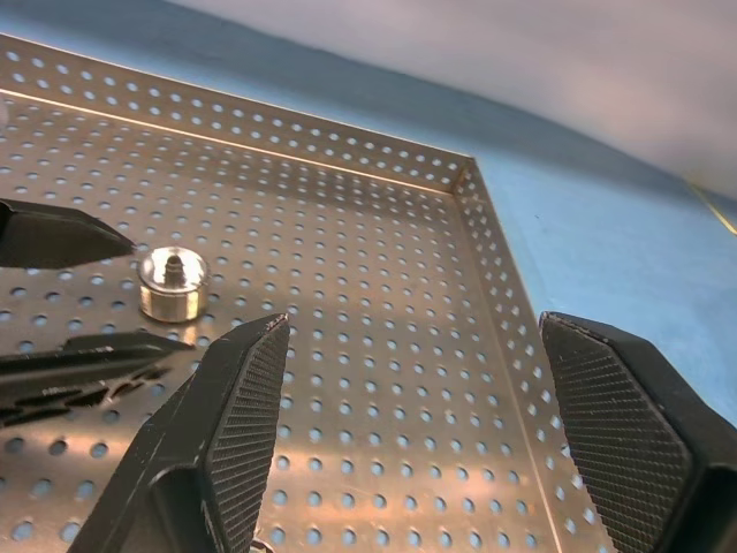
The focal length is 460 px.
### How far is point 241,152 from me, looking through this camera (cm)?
Estimated at 36.9 cm.

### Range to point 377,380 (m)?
0.261 m, roughly.

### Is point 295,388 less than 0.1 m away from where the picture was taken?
no

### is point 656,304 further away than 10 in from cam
yes

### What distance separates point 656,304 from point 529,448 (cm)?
Best guess: 26.4 cm.

